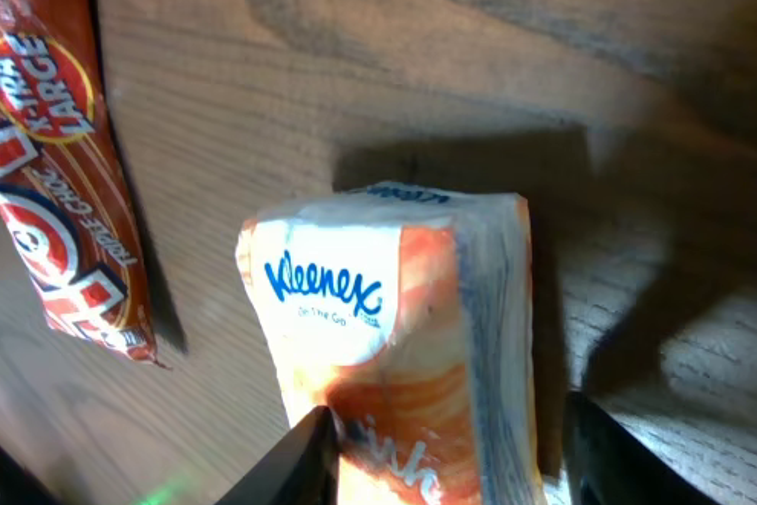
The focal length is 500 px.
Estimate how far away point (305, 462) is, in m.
0.075
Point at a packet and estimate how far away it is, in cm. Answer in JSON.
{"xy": [384, 268], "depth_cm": 7.7}
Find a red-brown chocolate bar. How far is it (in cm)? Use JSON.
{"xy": [23, 48], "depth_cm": 12.9}
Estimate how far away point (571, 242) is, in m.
0.091
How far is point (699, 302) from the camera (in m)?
0.083
